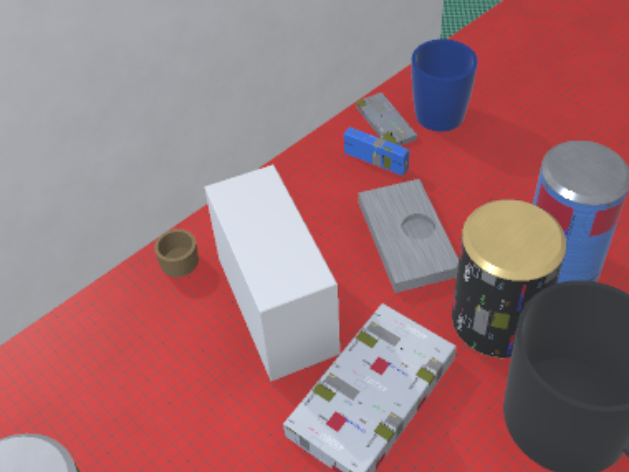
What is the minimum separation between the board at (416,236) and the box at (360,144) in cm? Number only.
1.9
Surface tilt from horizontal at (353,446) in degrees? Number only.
0
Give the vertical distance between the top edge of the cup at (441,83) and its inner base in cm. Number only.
6.8
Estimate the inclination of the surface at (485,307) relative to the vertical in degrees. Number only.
0
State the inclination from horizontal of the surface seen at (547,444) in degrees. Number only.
88
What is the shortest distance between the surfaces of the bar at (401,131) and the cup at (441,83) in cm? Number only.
1.3
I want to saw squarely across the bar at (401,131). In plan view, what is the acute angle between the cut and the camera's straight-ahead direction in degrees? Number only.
64
